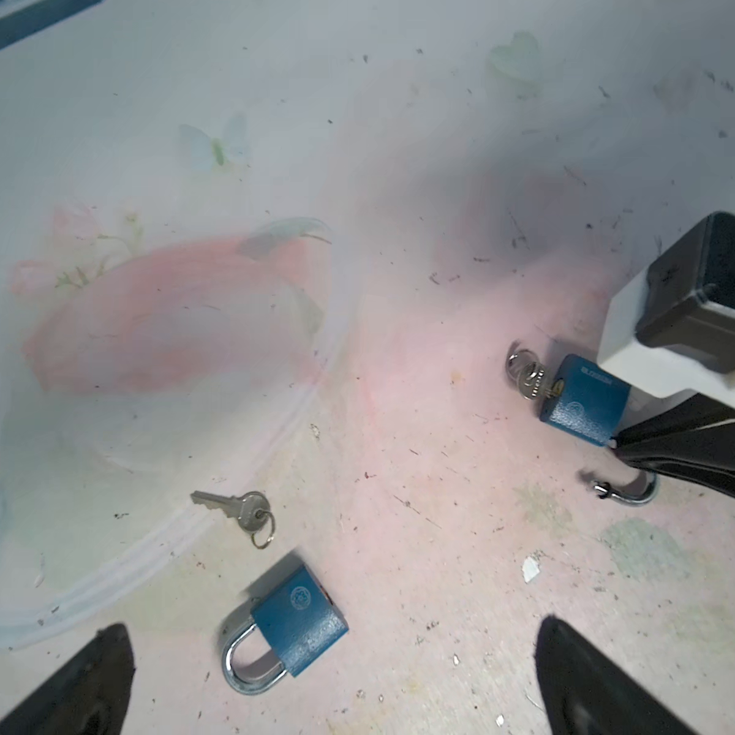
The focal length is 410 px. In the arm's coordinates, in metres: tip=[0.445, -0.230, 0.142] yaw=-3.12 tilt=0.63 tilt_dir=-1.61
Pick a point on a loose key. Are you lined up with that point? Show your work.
Loose key: pixel (234, 510)
Where the gripper would land if it went straight down: (315, 543)
Error right in the picture ≈ -0.044 m
Error up in the picture ≈ 0.017 m
Picture right, in the arm's axes = (cos(yaw), sin(yaw)) = (cos(-3.12), sin(-3.12)) = (-1.000, -0.022)
Picture up, in the arm's axes = (-sin(yaw), cos(yaw)) = (0.022, -1.000)
Move = error right * picture right + error up * picture up = -0.044 * (-1.000, -0.022) + 0.017 * (0.022, -1.000) = (0.044, -0.016) m
Target = tip + move = (0.445, -0.230) + (0.044, -0.016) = (0.489, -0.246) m
Distance to move = sqrt(0.044^2 + (-0.016)^2) = 0.047 m
Lined up (within 0.02 m)? 0.047 >= 0.02, so no
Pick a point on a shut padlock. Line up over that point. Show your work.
Shut padlock: pixel (289, 626)
Where the gripper would land if it went straight down: (315, 543)
Error right in the picture ≈ -0.014 m
Error up in the picture ≈ -0.035 m
Picture right, in the arm's axes = (cos(yaw), sin(yaw)) = (cos(-3.12), sin(-3.12)) = (-1.000, -0.022)
Picture up, in the arm's axes = (-sin(yaw), cos(yaw)) = (0.022, -1.000)
Move = error right * picture right + error up * picture up = -0.014 * (-1.000, -0.022) + (-0.035) * (0.022, -1.000) = (0.013, 0.035) m
Target = tip + move = (0.445, -0.230) + (0.013, 0.035) = (0.458, -0.195) m
Distance to move = sqrt(0.013^2 + 0.035^2) = 0.037 m
Lined up before the move (within 0.02 m)? 0.037 >= 0.02, so no
